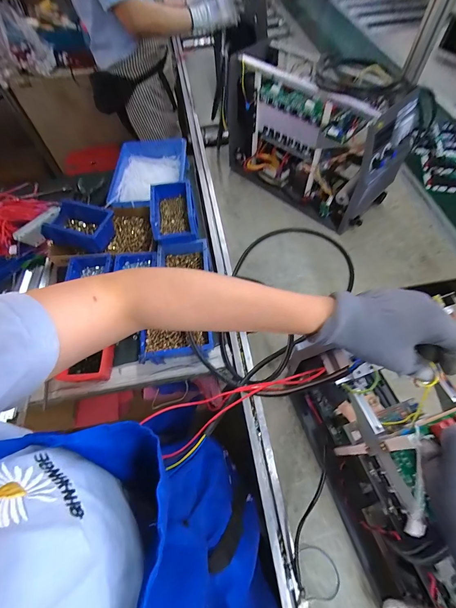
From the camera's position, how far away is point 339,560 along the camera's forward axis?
0.473m

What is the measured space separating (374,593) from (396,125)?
34.47 inches

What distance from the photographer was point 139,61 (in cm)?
100.9

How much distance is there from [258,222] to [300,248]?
151 mm

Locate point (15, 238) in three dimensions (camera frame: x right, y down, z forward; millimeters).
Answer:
(-552, -169, 740)

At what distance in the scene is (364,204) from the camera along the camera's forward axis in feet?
2.366

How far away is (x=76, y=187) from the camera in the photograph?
91.9 cm

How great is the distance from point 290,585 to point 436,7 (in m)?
1.259

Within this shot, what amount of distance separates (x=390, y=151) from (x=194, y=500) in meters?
0.786

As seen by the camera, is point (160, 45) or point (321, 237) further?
point (160, 45)

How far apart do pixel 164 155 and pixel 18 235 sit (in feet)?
1.590

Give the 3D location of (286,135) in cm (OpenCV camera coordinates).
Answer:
(16.4, -47.1, 79.6)

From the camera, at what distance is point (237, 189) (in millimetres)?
940

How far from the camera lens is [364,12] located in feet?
5.073

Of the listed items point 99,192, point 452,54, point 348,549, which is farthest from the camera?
point 452,54

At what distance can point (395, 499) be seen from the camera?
1.249ft

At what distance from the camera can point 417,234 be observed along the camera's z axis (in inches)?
31.39

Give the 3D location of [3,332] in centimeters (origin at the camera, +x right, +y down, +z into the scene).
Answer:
(-15.3, 2.0, 19.5)

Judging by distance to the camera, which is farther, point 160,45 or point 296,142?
point 160,45

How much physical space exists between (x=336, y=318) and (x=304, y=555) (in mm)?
458

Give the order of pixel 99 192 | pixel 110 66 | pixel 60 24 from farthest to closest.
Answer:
pixel 60 24 → pixel 110 66 → pixel 99 192

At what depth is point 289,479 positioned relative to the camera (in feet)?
1.746

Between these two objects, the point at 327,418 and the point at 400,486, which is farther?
the point at 327,418
